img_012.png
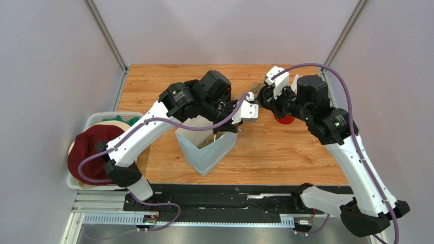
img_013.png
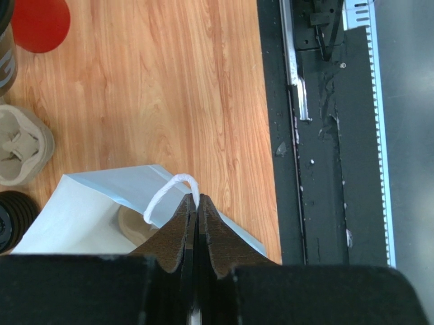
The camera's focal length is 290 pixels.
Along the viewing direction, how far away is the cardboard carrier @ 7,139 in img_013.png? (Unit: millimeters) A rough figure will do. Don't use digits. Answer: Four hundred thirty-nine millimetres.
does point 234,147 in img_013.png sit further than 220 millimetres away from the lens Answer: Yes.
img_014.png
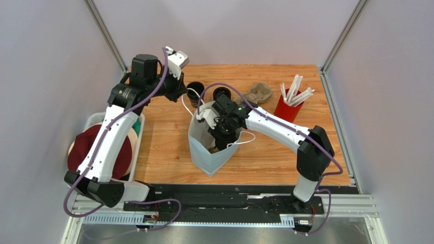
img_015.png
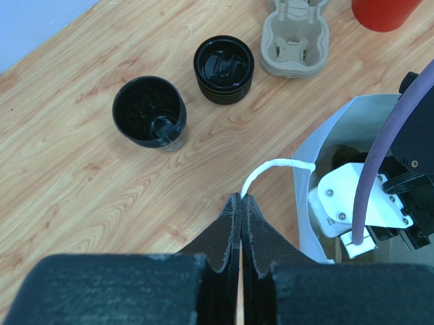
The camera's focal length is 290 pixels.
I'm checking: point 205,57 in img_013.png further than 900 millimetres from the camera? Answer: No.
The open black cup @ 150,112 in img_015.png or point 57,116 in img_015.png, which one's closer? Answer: The open black cup @ 150,112 in img_015.png.
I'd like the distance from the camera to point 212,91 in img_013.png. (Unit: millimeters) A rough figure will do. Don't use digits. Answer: Four hundred fifty-nine millimetres.
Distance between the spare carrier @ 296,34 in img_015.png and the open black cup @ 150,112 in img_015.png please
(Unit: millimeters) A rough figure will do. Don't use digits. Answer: Two hundred seventy-two millimetres.
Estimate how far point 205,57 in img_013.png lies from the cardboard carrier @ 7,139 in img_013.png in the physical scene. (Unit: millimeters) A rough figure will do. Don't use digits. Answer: Three hundred thirty-seven millimetres.
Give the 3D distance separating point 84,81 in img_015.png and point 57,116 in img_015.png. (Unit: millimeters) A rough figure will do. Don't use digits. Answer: Seventy-six millimetres.
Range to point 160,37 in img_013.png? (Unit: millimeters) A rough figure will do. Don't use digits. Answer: Four hundred fifty-seven millimetres.
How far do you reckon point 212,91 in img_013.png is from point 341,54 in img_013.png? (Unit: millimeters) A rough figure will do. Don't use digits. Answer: One hundred ninety-nine millimetres.
